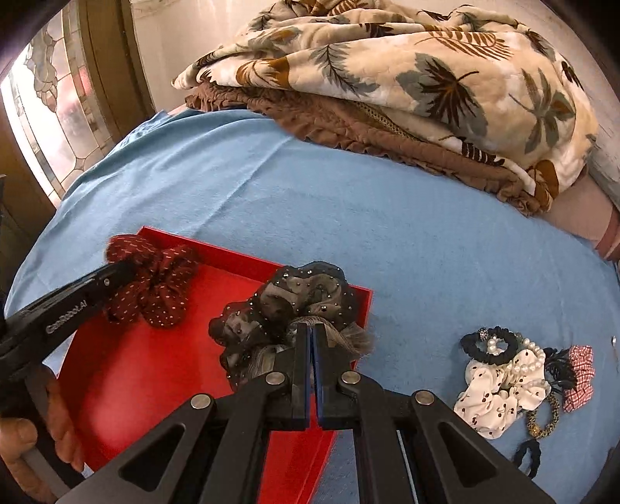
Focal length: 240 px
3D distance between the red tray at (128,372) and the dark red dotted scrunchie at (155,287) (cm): 8.6
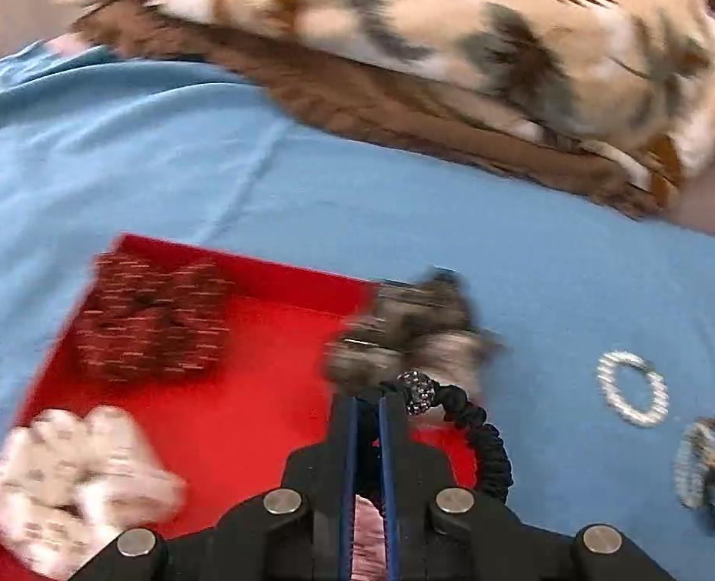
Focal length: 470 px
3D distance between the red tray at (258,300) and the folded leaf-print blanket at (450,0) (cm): 37.6
